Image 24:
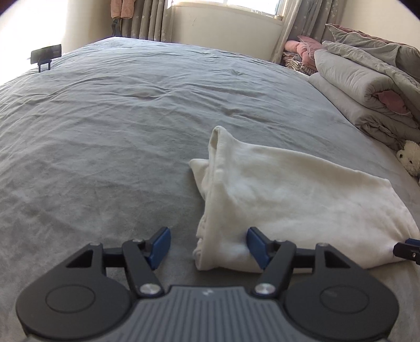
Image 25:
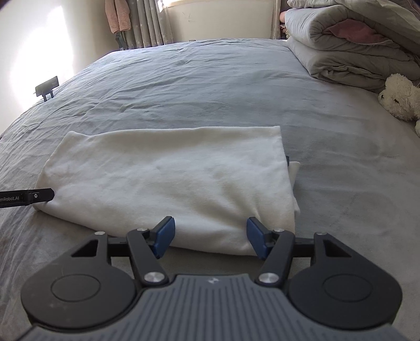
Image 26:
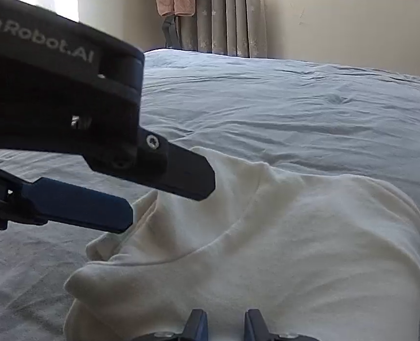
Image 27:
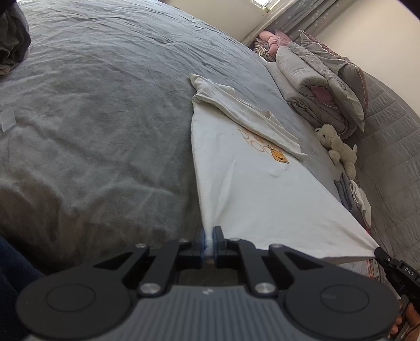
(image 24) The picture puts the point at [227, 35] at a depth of 1781 millimetres.
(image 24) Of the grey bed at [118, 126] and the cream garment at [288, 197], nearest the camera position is the cream garment.
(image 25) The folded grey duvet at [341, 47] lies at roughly 370 millimetres from the camera.
